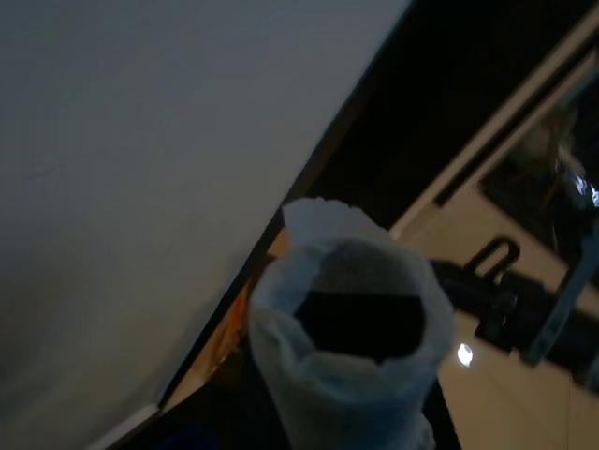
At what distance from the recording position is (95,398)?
40.9 centimetres

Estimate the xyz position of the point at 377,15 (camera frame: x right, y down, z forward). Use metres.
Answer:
(0.048, -0.133, 0.243)

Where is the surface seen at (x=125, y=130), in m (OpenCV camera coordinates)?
(-0.077, -0.040, 0.166)

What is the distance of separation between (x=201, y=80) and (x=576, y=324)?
0.349 m

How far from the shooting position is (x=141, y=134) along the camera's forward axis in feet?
0.570

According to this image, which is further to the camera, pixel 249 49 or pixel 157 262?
pixel 157 262

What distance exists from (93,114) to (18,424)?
308mm

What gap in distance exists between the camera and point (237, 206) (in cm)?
30.4

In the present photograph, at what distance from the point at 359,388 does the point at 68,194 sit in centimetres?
15.3

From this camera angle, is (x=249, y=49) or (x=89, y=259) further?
(x=89, y=259)

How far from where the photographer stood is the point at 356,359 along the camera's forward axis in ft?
0.281

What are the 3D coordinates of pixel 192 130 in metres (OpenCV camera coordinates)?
(-0.057, -0.048, 0.197)

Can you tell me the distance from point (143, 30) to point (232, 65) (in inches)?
2.03

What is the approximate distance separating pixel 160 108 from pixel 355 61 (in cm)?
15.2

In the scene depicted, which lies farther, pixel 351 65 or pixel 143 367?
pixel 143 367

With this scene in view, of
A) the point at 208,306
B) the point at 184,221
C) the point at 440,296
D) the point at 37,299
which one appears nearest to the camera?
the point at 440,296

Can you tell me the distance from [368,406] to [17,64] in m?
0.140

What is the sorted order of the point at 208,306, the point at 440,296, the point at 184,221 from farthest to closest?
the point at 208,306, the point at 184,221, the point at 440,296

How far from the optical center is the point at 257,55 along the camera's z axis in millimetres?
191

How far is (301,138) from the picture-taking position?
296mm

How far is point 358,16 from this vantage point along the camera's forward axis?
22.8 cm

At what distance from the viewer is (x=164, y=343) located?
43.2cm

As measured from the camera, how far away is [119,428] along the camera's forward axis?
23.95 inches
